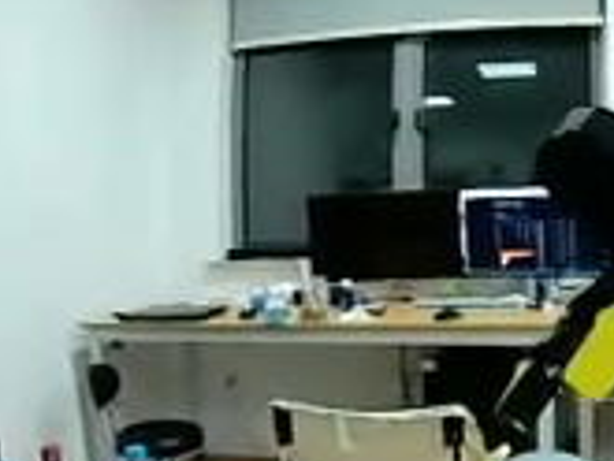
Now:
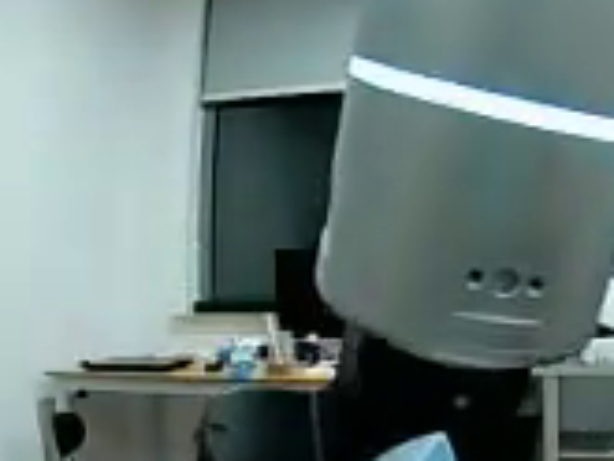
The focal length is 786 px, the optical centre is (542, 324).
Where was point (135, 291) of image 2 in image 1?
[167, 239]
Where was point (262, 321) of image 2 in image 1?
[295, 266]
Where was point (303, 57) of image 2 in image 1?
[332, 1]
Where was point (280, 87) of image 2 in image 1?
[310, 33]
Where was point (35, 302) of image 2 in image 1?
[67, 256]
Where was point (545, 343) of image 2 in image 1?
moved
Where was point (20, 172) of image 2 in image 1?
[49, 128]
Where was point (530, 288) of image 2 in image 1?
moved
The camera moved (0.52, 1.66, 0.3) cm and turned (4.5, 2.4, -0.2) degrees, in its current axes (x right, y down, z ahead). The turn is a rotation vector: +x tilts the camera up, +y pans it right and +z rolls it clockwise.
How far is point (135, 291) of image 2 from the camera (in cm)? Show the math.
Match in image 1: (167, 239)
Lens distortion: too large to triangulate
Depth by eye ≈ 301.2 cm
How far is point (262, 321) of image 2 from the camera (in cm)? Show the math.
Match in image 1: (295, 266)
Lens distortion: too large to triangulate
Depth by eye ≈ 304.3 cm
